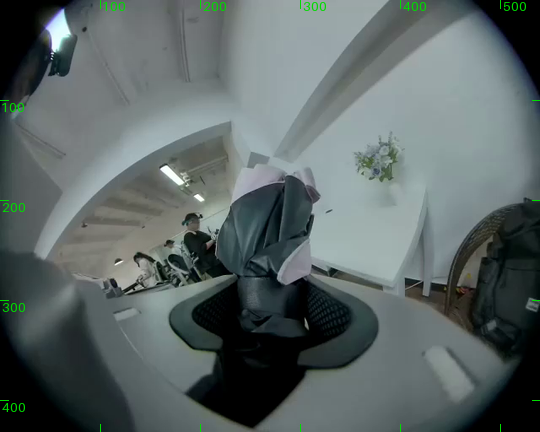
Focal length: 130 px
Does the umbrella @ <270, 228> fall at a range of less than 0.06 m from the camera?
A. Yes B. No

B

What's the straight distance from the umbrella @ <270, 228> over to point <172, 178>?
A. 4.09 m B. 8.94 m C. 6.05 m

A

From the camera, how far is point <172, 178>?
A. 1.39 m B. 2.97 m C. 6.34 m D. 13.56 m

B

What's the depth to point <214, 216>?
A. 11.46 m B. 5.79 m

B

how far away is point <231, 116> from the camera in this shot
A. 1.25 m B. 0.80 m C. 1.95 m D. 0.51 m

A

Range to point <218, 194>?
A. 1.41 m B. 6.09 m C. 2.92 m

B

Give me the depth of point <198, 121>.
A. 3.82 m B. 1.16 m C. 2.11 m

B

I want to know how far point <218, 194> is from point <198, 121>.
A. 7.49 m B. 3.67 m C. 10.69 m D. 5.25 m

D

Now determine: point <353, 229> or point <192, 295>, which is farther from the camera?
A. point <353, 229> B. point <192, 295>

A

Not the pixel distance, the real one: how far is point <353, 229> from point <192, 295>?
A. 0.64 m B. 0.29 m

A

